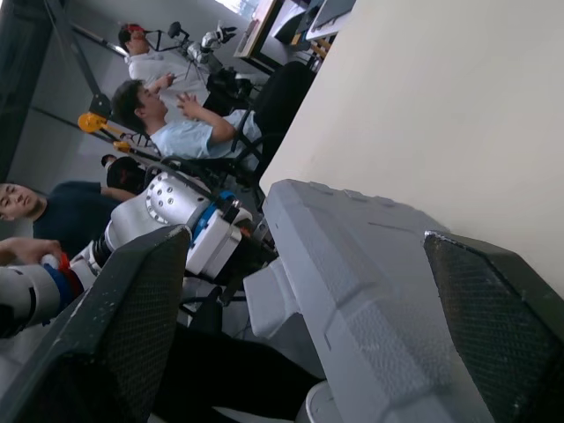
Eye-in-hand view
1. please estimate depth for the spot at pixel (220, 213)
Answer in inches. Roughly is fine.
Approximately 11 in.
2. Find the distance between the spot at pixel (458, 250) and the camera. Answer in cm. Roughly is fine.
Around 8 cm.
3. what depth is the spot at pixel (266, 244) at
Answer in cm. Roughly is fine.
Maybe 30 cm.
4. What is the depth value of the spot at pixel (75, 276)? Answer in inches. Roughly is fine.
I'd say 16 in.
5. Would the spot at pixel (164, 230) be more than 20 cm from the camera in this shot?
Nope
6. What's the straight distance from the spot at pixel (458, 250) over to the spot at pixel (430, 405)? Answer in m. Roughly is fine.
approx 0.04 m
